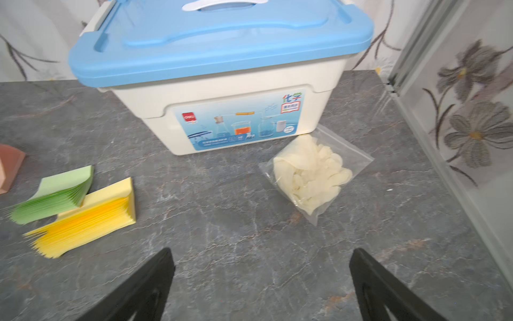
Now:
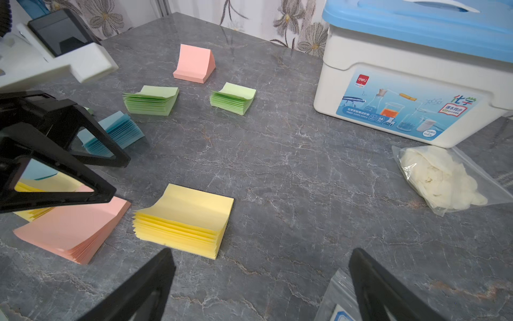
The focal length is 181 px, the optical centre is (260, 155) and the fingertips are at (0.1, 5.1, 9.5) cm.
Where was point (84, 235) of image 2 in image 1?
out of view
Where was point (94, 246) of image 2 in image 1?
out of view
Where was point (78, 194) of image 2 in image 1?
out of view
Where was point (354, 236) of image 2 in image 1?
[245, 304]
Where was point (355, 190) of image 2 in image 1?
[237, 239]
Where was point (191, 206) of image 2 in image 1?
out of view
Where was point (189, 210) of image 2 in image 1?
out of view
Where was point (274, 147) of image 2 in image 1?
[132, 238]
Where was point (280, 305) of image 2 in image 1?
out of view
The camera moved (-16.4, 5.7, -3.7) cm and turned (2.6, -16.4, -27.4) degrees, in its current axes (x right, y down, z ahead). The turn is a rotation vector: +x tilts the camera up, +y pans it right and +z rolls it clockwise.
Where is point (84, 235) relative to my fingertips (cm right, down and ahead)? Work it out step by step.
Match in image 1: out of view, so can't triangulate
Estimated depth ≈ 22.2 cm
Right of the camera ≈ -21.8 cm
Down from the camera ≈ 9.1 cm
Offset = (right, down, depth) - fingertips = (-21.8, 9.1, 22.2) - (0.1, 5.1, 9.5) = (-21.9, 4.0, 12.7) cm
Is that point where the fingertips would close? no
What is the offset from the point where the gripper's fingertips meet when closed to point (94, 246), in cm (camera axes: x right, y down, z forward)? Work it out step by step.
Match in image 1: out of view, so can't triangulate
Estimated depth ≈ 22.6 cm
Right of the camera ≈ -20.9 cm
Down from the camera ≈ 10.6 cm
Offset = (right, down, depth) - fingertips = (-20.9, 10.6, 22.6) - (0.1, 5.1, 9.5) = (-21.0, 5.5, 13.1) cm
Is that point where the fingertips would close? no
